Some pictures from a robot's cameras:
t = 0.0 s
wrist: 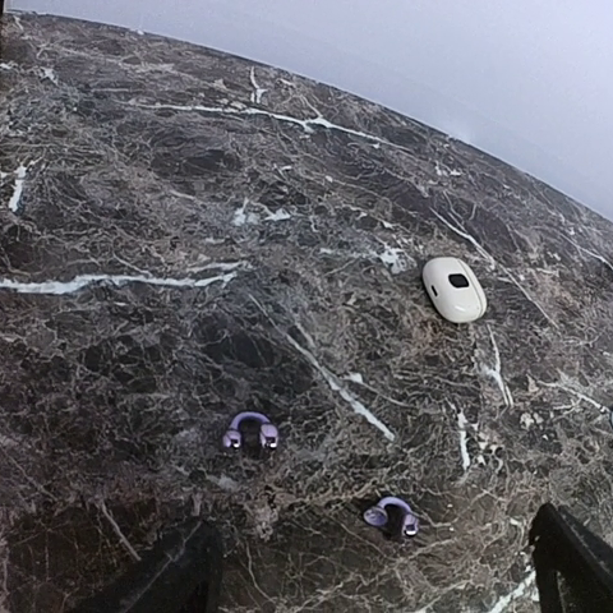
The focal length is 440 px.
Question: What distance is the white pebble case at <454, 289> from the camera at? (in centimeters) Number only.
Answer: 31.0

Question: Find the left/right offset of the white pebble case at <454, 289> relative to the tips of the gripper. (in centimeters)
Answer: right: 5.8

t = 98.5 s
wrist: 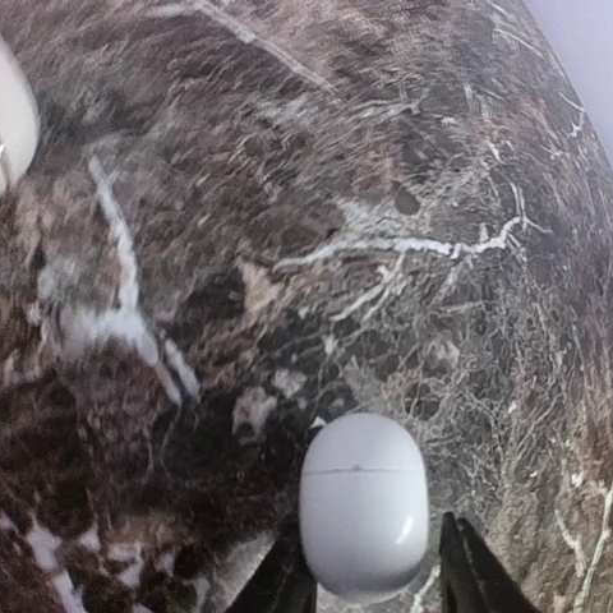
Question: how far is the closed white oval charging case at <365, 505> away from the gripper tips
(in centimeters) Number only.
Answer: 1.6

